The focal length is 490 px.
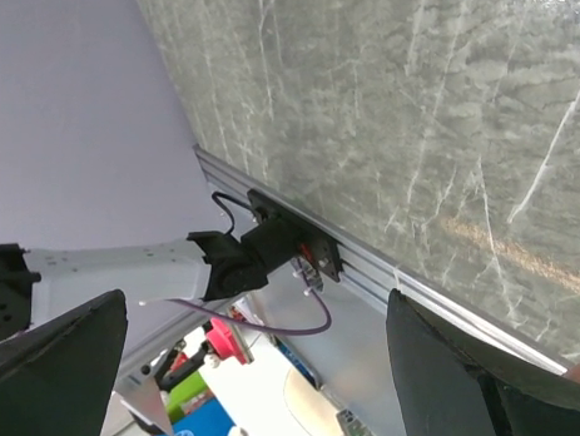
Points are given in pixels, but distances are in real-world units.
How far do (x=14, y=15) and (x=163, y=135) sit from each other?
0.269 metres

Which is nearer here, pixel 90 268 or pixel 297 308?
pixel 90 268

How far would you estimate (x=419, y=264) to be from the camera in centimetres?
45.0

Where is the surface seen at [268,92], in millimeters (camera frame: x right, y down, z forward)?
(-23, -130, 518)

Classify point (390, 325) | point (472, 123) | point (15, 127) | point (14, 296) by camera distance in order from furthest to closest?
point (15, 127)
point (14, 296)
point (472, 123)
point (390, 325)

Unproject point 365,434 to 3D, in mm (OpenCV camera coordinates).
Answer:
(147, 423, 946)

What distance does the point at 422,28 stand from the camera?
11.95 inches

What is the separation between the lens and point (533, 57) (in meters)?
0.255

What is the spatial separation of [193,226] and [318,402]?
871 millimetres

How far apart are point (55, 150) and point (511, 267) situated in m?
0.658

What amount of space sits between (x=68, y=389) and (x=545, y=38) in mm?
254

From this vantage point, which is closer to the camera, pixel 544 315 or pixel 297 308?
pixel 544 315

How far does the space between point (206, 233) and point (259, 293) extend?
0.461 meters

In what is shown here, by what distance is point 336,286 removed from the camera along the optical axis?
645 mm

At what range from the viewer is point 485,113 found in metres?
0.298

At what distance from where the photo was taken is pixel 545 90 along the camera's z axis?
25.8 centimetres

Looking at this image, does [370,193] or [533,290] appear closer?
[533,290]

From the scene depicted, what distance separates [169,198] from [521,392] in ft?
2.753

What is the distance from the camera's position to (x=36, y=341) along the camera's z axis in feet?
0.320

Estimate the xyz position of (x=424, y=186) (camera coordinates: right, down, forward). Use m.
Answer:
(0.103, -0.024, 0.384)

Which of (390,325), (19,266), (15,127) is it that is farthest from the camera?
(15,127)

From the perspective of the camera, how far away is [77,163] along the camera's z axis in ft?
2.500

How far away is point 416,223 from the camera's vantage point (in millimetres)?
419
